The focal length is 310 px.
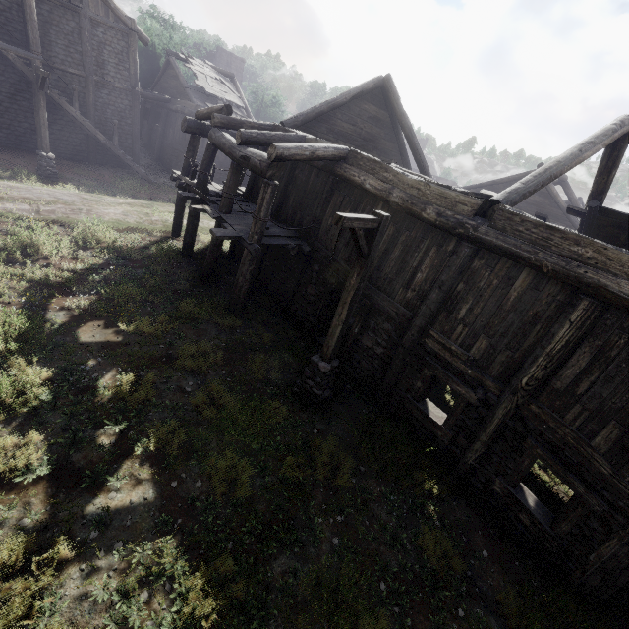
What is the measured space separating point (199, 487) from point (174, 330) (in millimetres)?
4750

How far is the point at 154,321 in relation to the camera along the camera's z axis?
8.99m

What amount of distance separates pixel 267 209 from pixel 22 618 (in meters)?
8.54

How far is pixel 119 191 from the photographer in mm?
17547

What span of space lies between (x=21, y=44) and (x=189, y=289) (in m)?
17.5

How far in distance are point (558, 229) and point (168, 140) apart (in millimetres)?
26676

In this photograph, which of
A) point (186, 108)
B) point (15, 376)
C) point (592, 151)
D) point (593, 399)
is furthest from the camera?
point (186, 108)

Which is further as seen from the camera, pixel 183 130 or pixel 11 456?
pixel 183 130

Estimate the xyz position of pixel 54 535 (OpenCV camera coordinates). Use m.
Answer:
(-3.56, 3.03, 4.31)

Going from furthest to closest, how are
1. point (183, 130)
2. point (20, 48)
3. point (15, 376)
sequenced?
point (20, 48), point (183, 130), point (15, 376)

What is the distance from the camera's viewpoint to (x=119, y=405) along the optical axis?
6.34 m

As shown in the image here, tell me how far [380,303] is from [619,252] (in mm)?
4692

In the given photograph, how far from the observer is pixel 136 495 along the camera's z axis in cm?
502

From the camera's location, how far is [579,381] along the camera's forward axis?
5480 millimetres

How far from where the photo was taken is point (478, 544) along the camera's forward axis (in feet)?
19.6

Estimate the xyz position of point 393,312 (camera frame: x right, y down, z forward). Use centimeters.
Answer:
(206, -6, 818)

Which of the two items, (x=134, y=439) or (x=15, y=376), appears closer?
(x=134, y=439)

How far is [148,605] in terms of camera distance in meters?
3.98

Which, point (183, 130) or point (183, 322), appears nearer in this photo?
point (183, 322)

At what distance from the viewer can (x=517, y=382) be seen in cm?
609

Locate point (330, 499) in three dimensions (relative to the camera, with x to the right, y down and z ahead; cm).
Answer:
(29, 336, 570)

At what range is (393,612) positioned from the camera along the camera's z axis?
4.66 metres

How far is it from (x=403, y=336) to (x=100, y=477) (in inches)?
264
